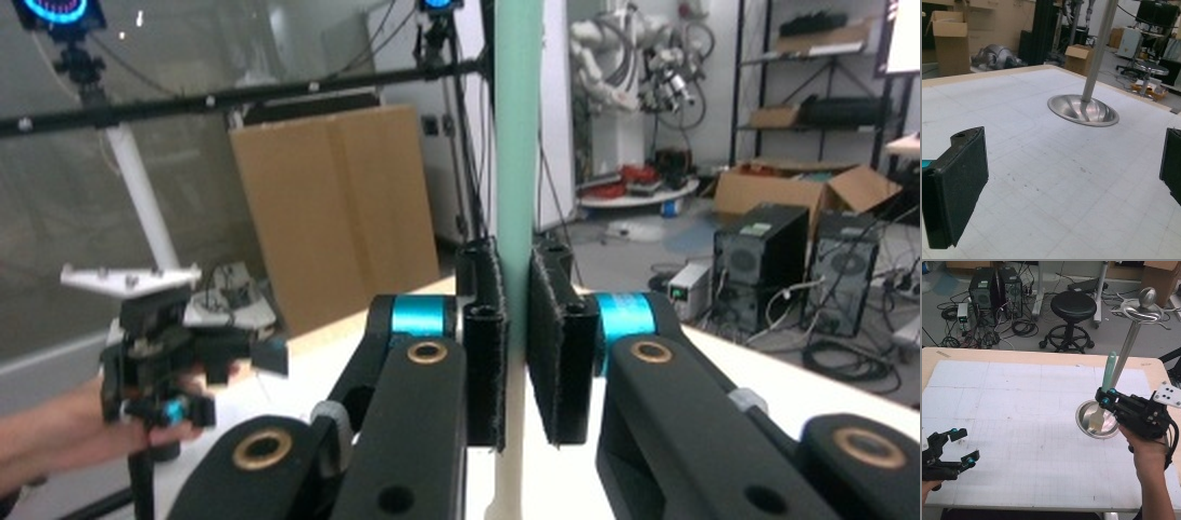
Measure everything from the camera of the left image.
Depth check: which is nearer the camera, the spot at (x=782, y=102) or the spot at (x=102, y=171)? -> the spot at (x=102, y=171)
Depth check: which is nearer the camera, the spot at (x=79, y=356) or the spot at (x=590, y=65)? -> the spot at (x=79, y=356)
Depth check: which is nearer the camera, the spot at (x=208, y=377) or the spot at (x=749, y=43)? -> the spot at (x=208, y=377)
Is the camera more than 0.2 m away from the spot at (x=802, y=414)? -> yes
How far are the spot at (x=102, y=171) and the spot at (x=208, y=377) from each other? Round it. -> 2.5 m
Say how far the spot at (x=590, y=65) is from the spot at (x=782, y=102). Round it. -> 1.3 m
